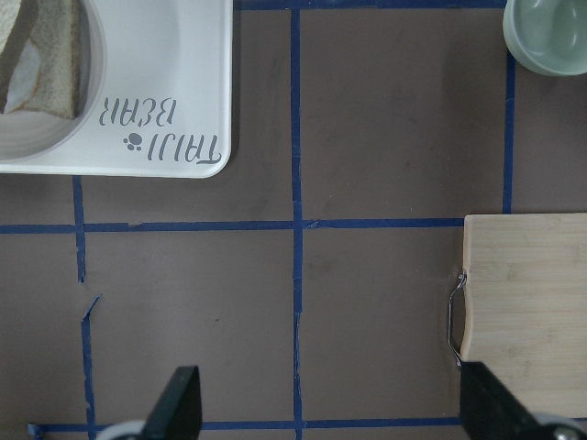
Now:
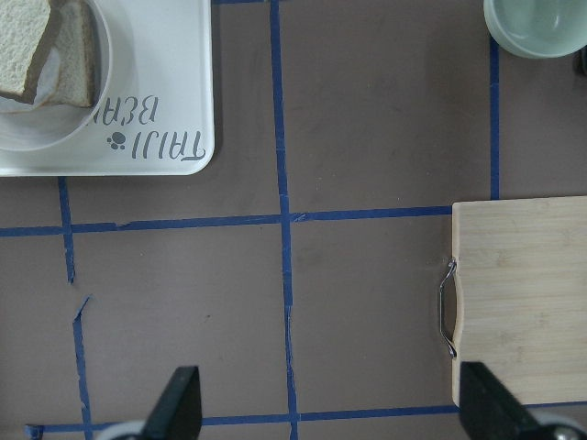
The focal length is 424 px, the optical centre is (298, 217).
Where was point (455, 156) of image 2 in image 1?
[469, 169]
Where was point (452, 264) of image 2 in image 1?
[463, 276]
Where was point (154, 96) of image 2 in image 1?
[172, 99]
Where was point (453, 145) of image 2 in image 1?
[467, 158]
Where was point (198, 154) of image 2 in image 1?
[214, 158]
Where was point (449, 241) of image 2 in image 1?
[460, 253]
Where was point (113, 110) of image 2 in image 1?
[130, 111]
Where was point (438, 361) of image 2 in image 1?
[446, 373]
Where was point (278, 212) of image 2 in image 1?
[291, 218]
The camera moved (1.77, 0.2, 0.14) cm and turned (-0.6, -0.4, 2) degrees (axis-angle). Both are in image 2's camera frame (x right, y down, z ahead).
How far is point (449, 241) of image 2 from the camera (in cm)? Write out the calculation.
Same point in image 1: (460, 253)
Lens distortion: small
Corrected for the turn = (460, 253) rotated by (0.6, 0.4, -2) degrees = (464, 243)
Disparity in x = 464 − 449 = 15 px
Pixels from centre = 464 − 298 = 166 px
Depth = (focal length × move right − pixels from centre × move ahead) ÷ disparity = (424 × 1.77 − 166 × 0.14) ÷ 15 = (750.48 − 23.24) ÷ 15 = 727.24 ÷ 15 = 48.5 cm
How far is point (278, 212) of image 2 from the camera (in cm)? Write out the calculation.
Same point in image 1: (291, 218)
Lens distortion: small
Corrected for the turn = (291, 218) rotated by (0.6, 0.4, -2) degrees = (294, 214)
Disparity in x = 294 − 278 = 16 px
Pixels from centre = 294 − 298 = -4 px
Depth = (focal length × move right − pixels from centre × move ahead) ÷ disparity = (424 × 1.77 − (-4) × 0.14) ÷ 16 = (750.48 − (-0.56)) ÷ 16 = 751.04 ÷ 16 = 46.9 cm
